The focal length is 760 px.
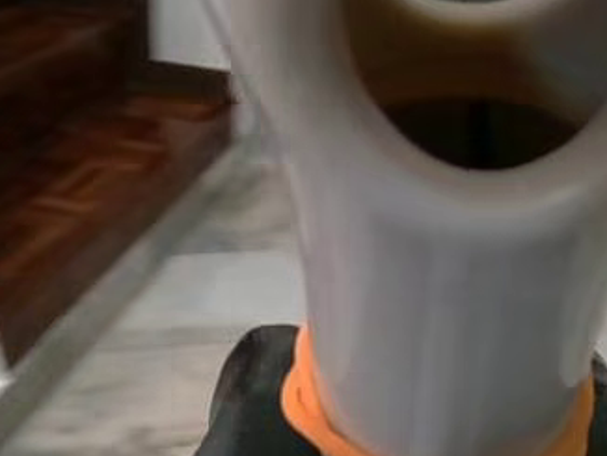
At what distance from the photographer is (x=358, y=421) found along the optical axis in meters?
0.058

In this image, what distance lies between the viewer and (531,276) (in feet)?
0.204

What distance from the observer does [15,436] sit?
1.069 metres

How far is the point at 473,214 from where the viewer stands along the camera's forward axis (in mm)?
60

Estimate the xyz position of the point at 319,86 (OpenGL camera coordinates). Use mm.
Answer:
(1, 10, -58)

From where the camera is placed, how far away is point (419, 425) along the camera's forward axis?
56 millimetres

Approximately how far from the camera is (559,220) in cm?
6.0

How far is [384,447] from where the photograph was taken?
2.29 inches

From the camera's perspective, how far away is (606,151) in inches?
2.34

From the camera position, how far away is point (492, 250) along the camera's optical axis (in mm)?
61
